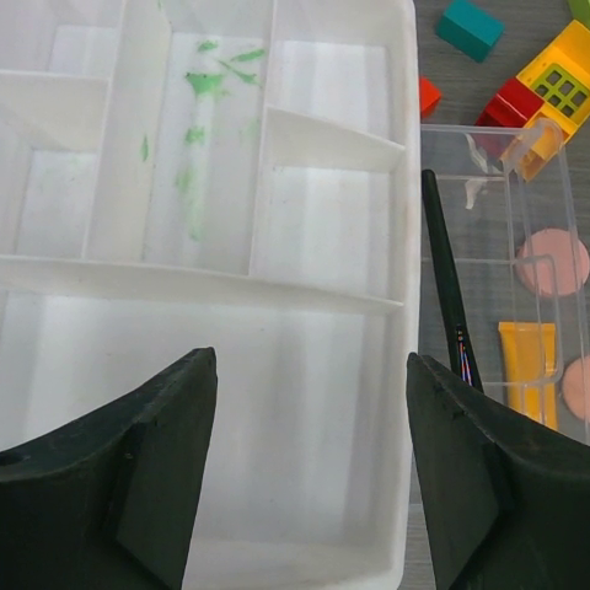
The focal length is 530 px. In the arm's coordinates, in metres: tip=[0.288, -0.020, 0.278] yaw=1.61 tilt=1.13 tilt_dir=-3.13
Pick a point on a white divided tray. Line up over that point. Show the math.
White divided tray: at (146, 203)
Going straight down, the gripper lands at: (305, 381)
Error right in the image ≈ -0.063 m
Error up in the image ≈ 0.070 m
Image right, in the arm's axes = (cos(yaw), sin(yaw)) = (cos(1.61), sin(1.61)) = (-0.039, 0.999)
Image up, in the arm's axes = (-sin(yaw), cos(yaw)) = (-0.999, -0.039)
Move = error right · image right + error up · image up = -0.063 · (-0.039, 0.999) + 0.070 · (-0.999, -0.039) = (-0.067, -0.066) m
Goal = tip + move = (0.288, -0.020) + (-0.067, -0.066) = (0.221, -0.086) m
Length of the move = √((-0.067)² + (-0.066)²) = 0.094 m
Lined up already (within 0.02 m)? 0.094 ≥ 0.02, so no
